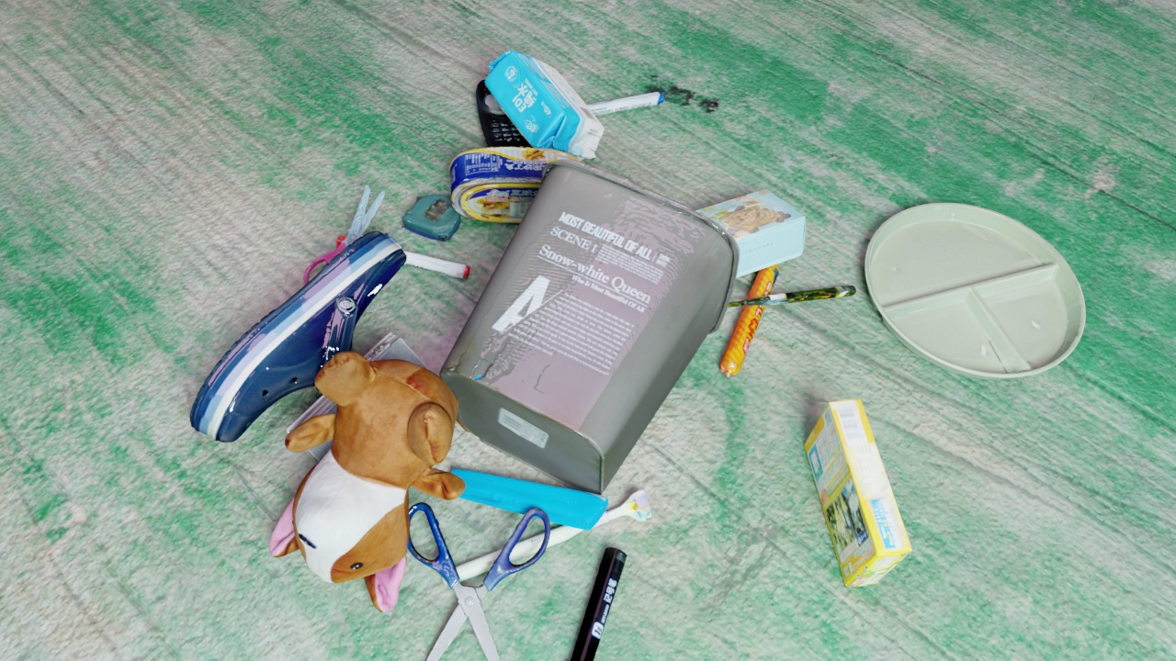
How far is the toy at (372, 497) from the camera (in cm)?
65.9
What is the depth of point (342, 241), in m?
0.877
